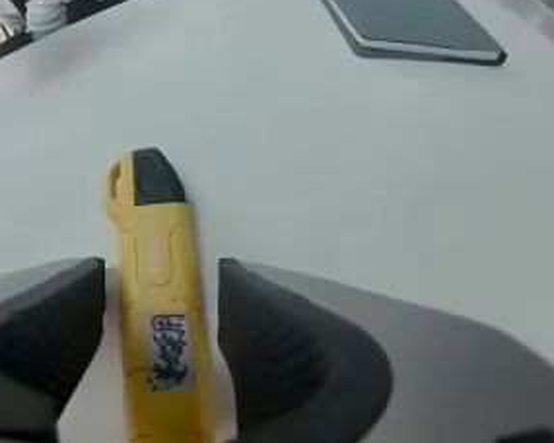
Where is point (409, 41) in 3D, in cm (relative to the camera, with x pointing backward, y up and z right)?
(-21.6, 13.0, 11.6)

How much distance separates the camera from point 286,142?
0.166m

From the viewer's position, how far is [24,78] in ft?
0.453

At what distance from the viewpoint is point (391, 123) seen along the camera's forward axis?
18.9 centimetres

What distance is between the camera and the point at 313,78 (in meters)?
0.190

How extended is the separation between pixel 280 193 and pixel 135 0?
0.216m

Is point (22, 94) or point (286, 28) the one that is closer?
point (22, 94)

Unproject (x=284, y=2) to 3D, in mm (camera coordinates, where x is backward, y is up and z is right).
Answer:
(-222, 187, 21)

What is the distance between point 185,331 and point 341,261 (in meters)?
0.077

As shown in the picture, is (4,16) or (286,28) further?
(4,16)

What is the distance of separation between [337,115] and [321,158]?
0.115 ft

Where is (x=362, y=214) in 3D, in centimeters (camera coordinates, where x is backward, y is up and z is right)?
(-16.1, 0.2, 4.3)

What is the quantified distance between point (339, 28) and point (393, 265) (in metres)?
0.184

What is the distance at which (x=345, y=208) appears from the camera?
0.160m

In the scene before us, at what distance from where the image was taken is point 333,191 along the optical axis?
0.162 m

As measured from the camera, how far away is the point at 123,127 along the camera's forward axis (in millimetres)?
145

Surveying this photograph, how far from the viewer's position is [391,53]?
0.212 metres

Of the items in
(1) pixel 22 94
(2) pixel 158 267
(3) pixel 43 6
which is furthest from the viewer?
(3) pixel 43 6

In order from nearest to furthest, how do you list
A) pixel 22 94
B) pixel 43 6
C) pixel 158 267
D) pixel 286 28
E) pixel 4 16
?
1. pixel 158 267
2. pixel 22 94
3. pixel 286 28
4. pixel 43 6
5. pixel 4 16

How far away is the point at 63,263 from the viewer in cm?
11.7

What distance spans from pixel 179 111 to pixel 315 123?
0.267 ft

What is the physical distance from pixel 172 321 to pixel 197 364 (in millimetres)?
18

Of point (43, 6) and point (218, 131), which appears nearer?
point (218, 131)
